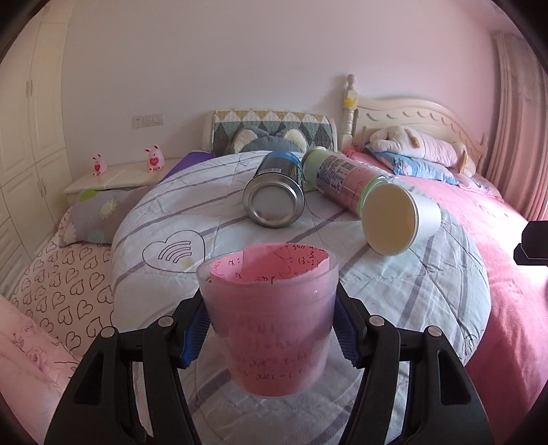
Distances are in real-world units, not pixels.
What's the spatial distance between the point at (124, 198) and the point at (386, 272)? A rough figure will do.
About 109 centimeters

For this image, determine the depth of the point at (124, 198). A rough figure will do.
About 86 centimeters

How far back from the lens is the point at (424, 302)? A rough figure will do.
About 14 centimeters

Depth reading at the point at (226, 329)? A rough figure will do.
About 8 centimeters

